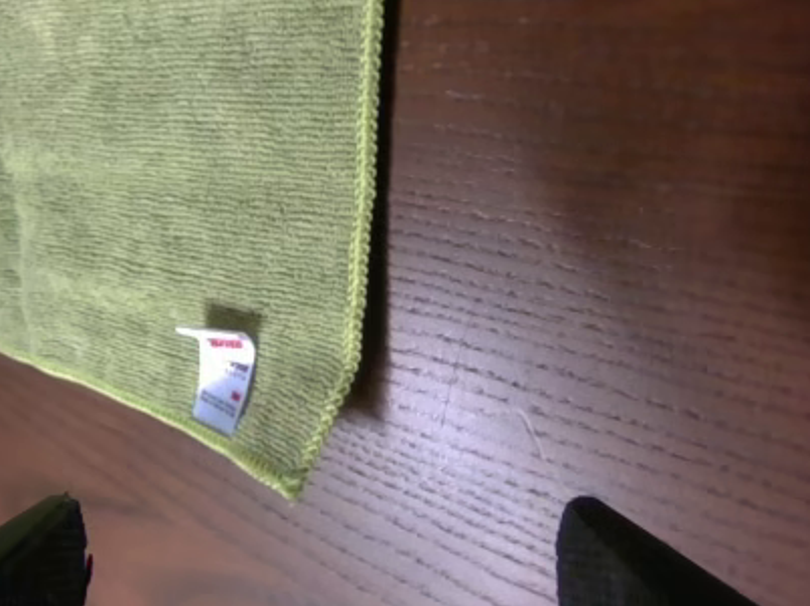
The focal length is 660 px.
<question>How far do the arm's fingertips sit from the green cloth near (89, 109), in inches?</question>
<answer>about 7 in</answer>
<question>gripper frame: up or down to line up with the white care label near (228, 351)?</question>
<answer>down</answer>
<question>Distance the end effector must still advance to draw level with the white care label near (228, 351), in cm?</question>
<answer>about 10 cm</answer>
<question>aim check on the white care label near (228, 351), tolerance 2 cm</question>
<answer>no</answer>
